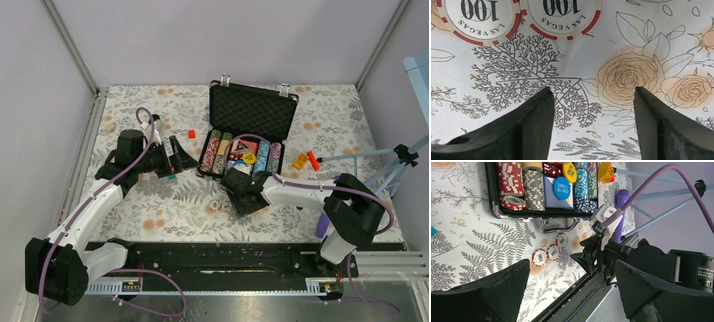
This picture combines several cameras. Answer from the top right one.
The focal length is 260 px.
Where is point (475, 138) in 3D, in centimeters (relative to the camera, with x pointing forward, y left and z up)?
(8.1, 2.8, -1.7)

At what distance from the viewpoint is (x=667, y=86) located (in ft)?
0.52

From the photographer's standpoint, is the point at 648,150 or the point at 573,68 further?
the point at 573,68

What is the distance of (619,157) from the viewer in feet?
0.65

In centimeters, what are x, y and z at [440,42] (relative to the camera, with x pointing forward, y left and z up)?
(14.5, 7.0, 2.0)

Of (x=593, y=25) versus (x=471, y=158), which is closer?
(x=471, y=158)

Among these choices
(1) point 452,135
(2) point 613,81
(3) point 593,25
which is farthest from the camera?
(1) point 452,135

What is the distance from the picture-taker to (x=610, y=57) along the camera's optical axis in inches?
5.82

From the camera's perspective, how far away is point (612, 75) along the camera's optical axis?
0.508ft

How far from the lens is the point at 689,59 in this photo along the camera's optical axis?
0.15 m

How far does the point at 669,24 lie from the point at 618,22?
0.092 feet

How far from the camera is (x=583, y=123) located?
0.18 meters

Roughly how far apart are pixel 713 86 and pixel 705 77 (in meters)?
0.01

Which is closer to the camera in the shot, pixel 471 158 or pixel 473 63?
pixel 471 158

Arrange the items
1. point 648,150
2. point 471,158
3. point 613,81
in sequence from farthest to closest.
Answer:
1. point 613,81
2. point 648,150
3. point 471,158

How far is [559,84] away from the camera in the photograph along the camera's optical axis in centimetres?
16.0

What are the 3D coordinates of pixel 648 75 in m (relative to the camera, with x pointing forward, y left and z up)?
(0.154, -0.046, 0.003)

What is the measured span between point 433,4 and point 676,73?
0.14m

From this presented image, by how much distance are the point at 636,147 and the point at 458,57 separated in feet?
0.43

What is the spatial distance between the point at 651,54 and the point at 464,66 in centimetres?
10.6

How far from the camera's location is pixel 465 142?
76 mm

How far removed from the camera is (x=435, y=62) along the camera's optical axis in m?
0.15
